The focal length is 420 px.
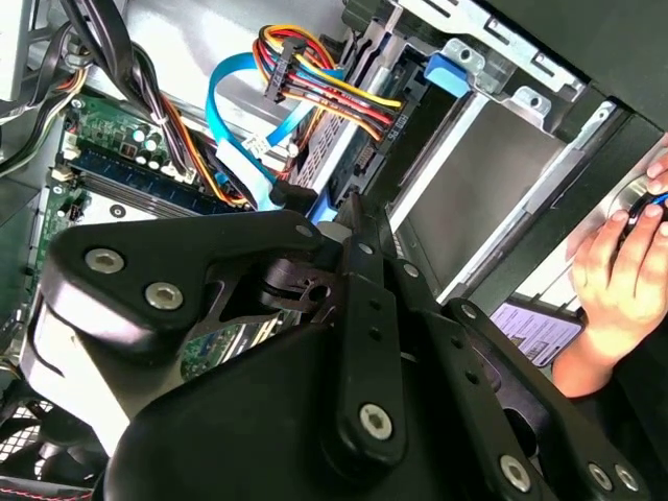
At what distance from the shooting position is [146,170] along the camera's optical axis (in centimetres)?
30.1

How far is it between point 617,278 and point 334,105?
0.355 m

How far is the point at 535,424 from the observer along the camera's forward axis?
0.320 ft

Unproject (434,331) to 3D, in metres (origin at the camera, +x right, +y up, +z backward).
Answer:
(0.024, -0.020, -0.098)

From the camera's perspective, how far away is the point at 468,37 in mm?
149

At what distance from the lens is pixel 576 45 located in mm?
139

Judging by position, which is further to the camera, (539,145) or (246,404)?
(539,145)

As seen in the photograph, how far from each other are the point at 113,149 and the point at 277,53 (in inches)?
7.89

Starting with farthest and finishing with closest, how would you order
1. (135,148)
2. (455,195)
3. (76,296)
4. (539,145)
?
1. (135,148)
2. (455,195)
3. (539,145)
4. (76,296)

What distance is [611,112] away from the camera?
0.518 feet

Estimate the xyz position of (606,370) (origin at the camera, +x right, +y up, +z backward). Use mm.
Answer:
(337, -151, -503)

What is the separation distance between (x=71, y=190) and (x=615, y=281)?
1.547 feet

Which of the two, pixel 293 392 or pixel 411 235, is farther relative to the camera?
pixel 411 235

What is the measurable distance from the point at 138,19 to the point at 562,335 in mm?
509

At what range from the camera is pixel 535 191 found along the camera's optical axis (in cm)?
17.5

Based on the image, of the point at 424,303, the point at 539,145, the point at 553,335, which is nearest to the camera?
the point at 424,303

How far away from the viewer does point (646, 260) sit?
0.361 metres

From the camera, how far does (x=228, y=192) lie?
0.967 ft

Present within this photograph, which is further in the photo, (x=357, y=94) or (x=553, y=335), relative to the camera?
(x=553, y=335)

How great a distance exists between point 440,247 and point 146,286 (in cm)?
21.5

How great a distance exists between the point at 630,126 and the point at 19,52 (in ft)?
0.721

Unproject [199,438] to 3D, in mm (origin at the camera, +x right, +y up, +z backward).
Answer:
(-19, -27, -58)

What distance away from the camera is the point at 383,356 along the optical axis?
8.0cm
